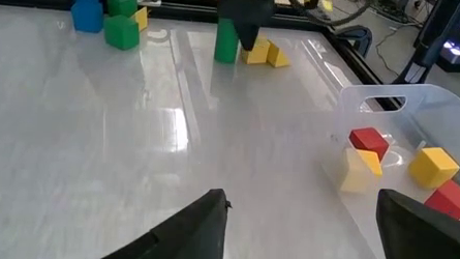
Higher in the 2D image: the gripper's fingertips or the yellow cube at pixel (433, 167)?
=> In the 2D image, the yellow cube at pixel (433, 167) appears higher than the gripper's fingertips.
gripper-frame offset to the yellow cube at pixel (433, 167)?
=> It's 15.8cm right, 7.8cm down and 21.5cm forward in the gripper's frame.
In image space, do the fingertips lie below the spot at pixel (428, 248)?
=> No.
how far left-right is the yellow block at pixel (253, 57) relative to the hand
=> Estimate: 2.9cm left.
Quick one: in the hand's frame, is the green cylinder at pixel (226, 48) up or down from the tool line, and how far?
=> About 2.6cm up.
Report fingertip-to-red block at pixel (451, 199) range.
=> Close to 24.7cm.
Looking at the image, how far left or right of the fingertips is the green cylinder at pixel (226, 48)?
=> Close to 6.4cm left.
